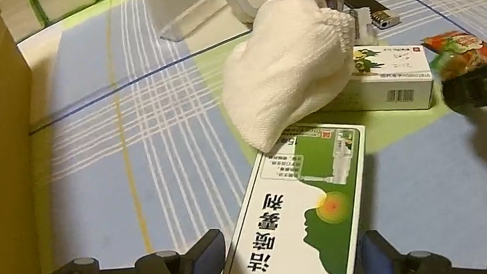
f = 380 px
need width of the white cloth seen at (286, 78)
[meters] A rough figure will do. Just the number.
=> 0.06
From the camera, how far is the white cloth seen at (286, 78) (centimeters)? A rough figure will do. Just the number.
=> 18
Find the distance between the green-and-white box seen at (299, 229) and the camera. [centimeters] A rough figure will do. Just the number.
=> 16
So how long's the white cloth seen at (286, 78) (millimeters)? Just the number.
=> 82
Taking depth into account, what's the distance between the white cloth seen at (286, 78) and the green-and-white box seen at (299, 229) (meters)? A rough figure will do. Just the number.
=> 0.07
